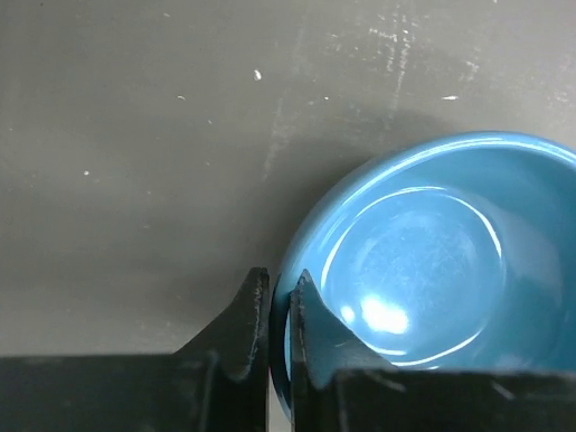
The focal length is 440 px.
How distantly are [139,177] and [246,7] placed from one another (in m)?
0.066

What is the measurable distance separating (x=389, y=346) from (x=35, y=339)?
12.7 centimetres

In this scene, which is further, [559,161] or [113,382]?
[559,161]

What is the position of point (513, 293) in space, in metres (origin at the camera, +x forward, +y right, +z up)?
(0.164, 0.085, -0.029)

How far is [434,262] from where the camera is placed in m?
0.161

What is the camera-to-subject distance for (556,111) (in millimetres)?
171

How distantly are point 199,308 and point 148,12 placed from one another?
0.101m

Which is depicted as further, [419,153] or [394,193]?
[394,193]

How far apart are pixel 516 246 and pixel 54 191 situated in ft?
0.533

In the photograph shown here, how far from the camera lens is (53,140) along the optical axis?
0.456 ft

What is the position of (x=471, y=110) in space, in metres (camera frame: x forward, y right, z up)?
(0.165, 0.068, 0.039)

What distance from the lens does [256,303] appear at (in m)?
0.107

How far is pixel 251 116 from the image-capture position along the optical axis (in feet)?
0.491

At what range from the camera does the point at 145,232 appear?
5.90 inches

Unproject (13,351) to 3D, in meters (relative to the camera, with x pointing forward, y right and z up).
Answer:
(0.149, -0.096, -0.048)

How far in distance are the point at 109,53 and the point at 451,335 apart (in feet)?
0.513

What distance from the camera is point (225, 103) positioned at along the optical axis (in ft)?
0.483

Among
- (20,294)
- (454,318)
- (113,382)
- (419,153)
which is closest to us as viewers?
(113,382)

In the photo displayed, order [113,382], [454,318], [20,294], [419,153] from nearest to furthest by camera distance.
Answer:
[113,382], [419,153], [20,294], [454,318]

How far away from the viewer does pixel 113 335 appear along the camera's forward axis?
0.154m

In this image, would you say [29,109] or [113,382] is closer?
[113,382]

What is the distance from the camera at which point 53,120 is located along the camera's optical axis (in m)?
0.138

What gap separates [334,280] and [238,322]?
0.065 meters
